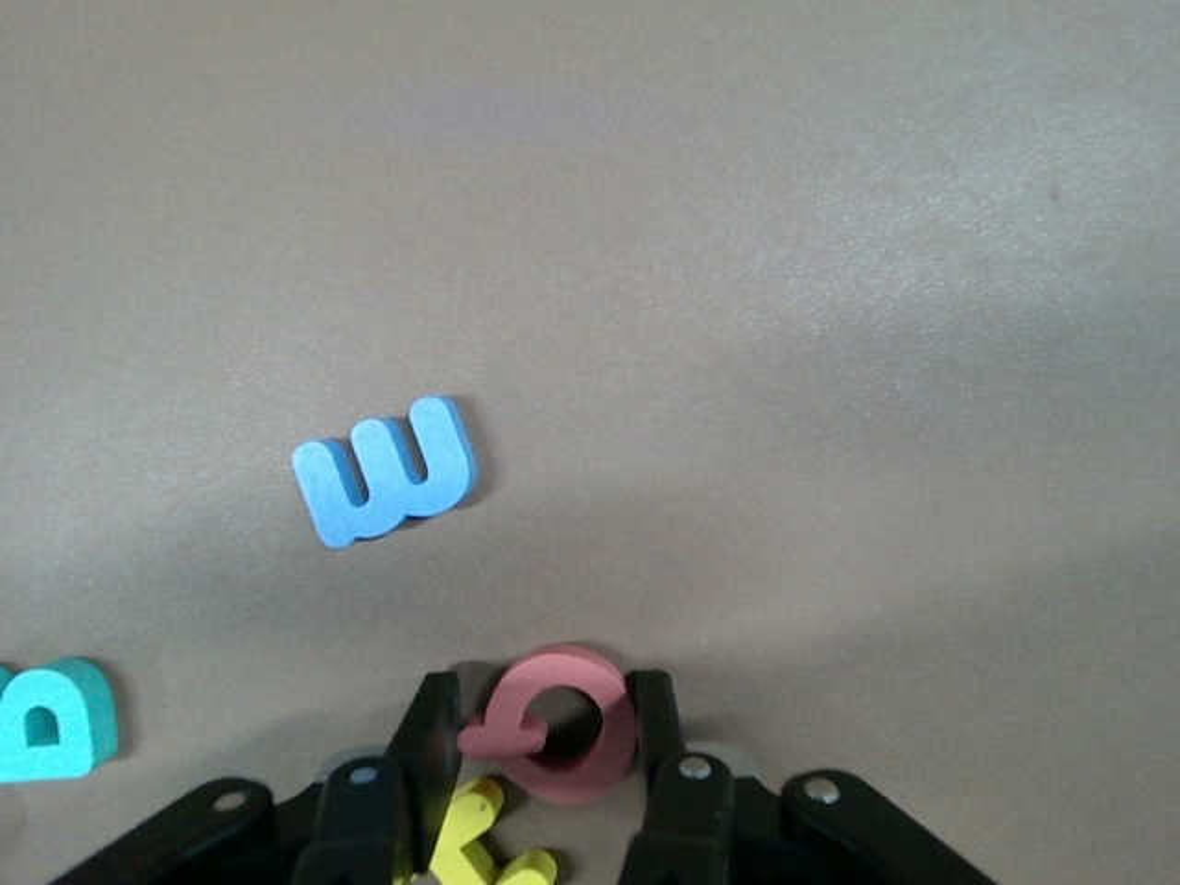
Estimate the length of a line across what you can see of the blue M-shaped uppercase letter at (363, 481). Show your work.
Physical size ≈ 3.7 cm
Opposite edges: (306, 503), (466, 442)
Size in pixels = sqrt((466 - 306)^2 + (503 - 442)^2) = 171 px
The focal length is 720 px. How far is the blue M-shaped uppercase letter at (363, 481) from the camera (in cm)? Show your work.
Distance from the camera = focal length * physical size / size in pixels = 720 * 3.7 / 171 = 15.6 cm
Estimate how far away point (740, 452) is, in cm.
15.2
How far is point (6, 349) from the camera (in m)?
0.17
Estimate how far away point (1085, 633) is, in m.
0.15
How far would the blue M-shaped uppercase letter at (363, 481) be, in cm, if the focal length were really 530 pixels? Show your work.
Distance from the camera = focal length * physical size / size in pixels = 530 * 3.7 / 171 = 11.5 cm
